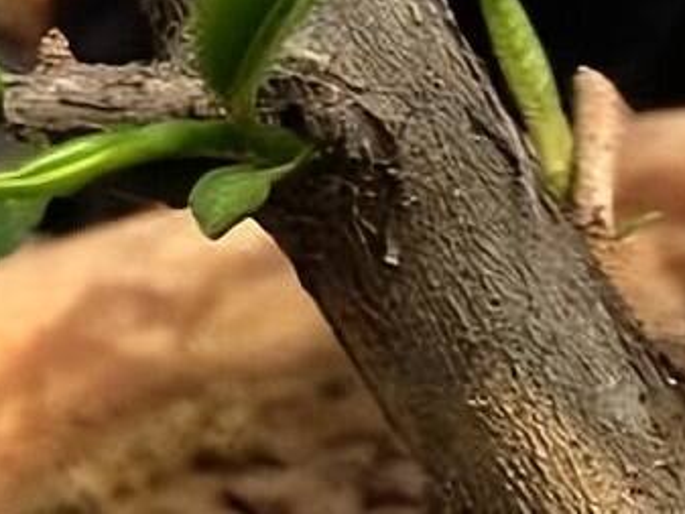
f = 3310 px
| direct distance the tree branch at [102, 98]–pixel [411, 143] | 0.029 metres |
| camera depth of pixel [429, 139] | 0.248 metres |
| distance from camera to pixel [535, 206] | 0.257 metres |
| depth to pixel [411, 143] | 0.246 metres |
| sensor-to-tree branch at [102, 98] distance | 0.228 metres |
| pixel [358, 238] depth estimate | 0.248 metres |
